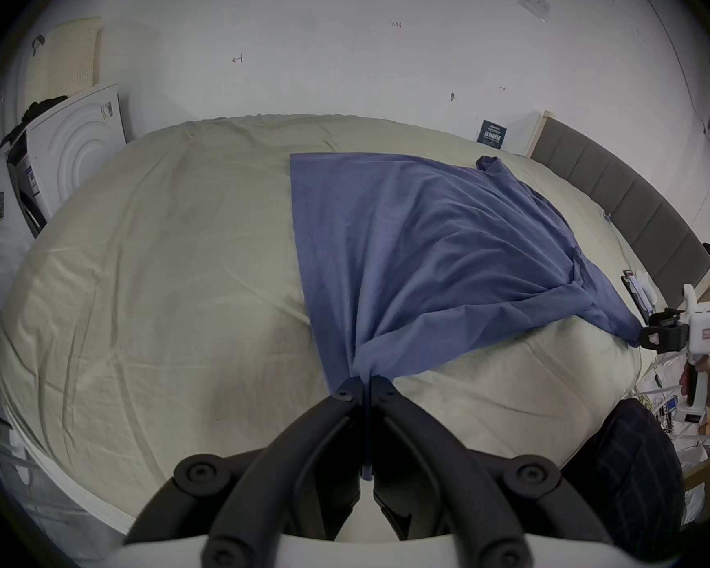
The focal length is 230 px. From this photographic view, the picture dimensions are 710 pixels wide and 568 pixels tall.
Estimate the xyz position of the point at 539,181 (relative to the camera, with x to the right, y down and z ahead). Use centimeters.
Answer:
(67.5, -37.5, 61.5)

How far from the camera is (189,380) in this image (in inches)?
5.70

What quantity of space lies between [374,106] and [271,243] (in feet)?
3.164

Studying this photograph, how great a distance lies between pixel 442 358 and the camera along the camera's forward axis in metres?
0.181

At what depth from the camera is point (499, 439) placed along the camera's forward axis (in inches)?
5.51

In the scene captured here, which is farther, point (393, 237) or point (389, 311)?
point (393, 237)

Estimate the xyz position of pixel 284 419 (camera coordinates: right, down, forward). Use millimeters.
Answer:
(-51, 97, 143)

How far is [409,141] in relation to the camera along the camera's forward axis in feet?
1.943

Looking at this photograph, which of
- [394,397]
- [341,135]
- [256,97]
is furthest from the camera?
[256,97]

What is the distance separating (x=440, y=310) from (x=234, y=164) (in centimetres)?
42.7

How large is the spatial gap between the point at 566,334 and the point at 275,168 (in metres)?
0.522

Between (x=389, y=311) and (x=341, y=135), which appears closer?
(x=389, y=311)

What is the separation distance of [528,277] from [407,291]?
0.185 meters

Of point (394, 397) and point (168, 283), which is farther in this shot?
point (168, 283)

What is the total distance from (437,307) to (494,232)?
0.624 ft

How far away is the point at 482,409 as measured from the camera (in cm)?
15.8

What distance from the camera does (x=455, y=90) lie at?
77.3 centimetres

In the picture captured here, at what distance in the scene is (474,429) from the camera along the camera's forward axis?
0.147 m

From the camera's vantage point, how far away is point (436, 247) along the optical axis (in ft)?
0.833

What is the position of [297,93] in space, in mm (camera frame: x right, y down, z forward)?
(-257, -806, 748)

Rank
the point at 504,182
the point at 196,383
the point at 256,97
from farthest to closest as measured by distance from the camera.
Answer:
the point at 256,97
the point at 504,182
the point at 196,383

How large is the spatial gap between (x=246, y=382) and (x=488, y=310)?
0.720ft

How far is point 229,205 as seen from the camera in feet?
0.924
